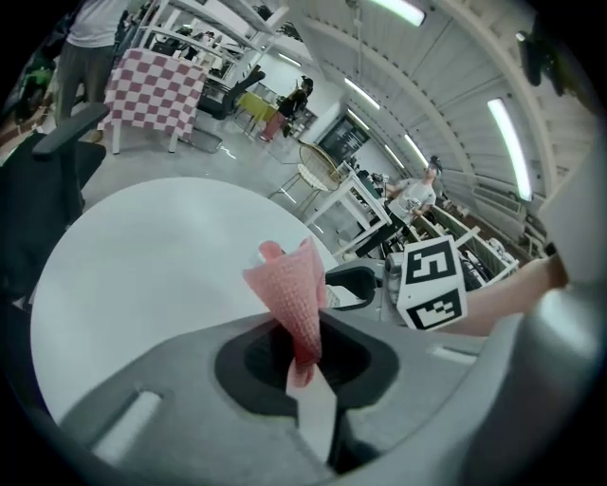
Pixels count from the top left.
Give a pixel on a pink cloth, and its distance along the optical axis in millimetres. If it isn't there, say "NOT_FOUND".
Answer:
(294, 290), 72 mm
